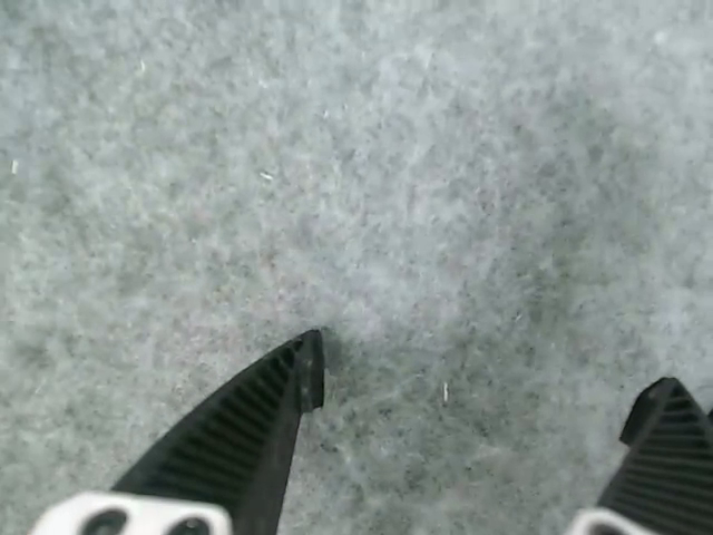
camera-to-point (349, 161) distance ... 12.6 cm.
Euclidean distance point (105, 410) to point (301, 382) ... 5.2 cm.
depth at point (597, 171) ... 13.6 cm.
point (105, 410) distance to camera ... 12.5 cm.
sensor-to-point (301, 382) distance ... 11.3 cm.
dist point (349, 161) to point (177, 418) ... 7.8 cm.
